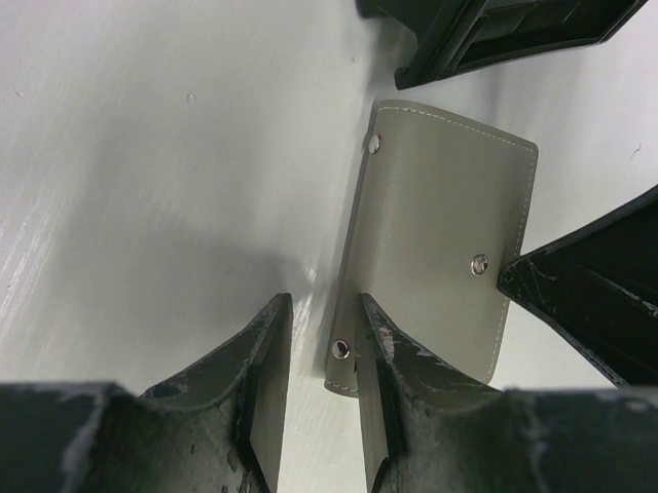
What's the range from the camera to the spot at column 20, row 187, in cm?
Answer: About 10.4 cm.
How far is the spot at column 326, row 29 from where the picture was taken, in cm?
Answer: Looks like 14.5 cm.
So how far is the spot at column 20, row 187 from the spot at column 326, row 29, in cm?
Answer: Around 10.1 cm, point to point.
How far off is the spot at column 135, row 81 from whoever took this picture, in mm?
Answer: 114 mm.
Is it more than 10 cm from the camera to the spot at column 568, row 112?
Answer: Yes
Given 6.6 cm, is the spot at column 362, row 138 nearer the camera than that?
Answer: No
